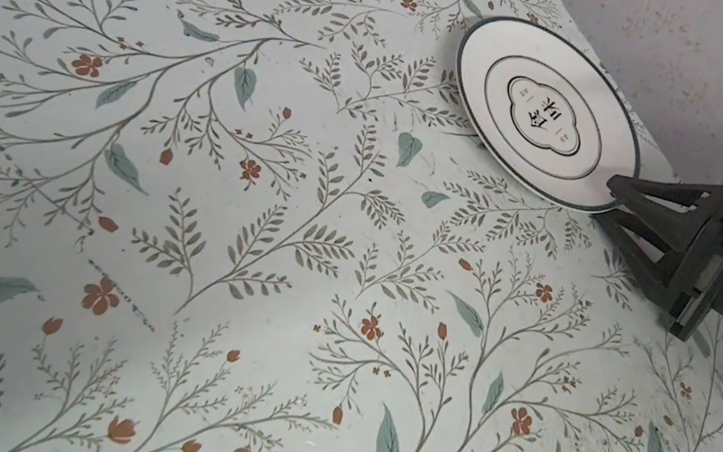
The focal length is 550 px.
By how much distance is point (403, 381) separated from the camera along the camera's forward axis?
30.9 centimetres

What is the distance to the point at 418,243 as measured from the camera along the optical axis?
356 millimetres

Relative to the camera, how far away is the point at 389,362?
0.310m

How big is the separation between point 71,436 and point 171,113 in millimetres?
173

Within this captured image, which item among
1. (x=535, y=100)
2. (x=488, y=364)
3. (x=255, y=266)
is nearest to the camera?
(x=255, y=266)

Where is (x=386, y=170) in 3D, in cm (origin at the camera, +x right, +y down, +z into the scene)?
(1.7, -3.5, 37.3)

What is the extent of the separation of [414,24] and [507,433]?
30.4cm

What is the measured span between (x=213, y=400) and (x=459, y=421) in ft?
0.452

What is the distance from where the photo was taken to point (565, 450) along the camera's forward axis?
1.081ft

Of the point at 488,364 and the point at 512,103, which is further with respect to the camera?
the point at 512,103

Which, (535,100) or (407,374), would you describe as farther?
(535,100)

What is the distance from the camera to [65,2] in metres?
0.335

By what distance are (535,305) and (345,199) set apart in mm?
148

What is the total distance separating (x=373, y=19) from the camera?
436 mm

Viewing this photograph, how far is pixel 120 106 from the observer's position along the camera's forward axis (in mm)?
318

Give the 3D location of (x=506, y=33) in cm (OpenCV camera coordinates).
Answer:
(12.6, -15.6, 47.5)

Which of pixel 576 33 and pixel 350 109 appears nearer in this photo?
pixel 350 109

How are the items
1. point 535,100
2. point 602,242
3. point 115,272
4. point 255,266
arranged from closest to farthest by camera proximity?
point 115,272 → point 255,266 → point 602,242 → point 535,100

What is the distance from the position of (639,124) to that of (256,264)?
40.8cm

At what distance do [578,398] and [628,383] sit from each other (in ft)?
0.161

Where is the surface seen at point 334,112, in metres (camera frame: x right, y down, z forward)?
(-0.019, -0.073, 0.378)

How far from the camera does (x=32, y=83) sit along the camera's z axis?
303 millimetres

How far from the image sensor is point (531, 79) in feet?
1.554
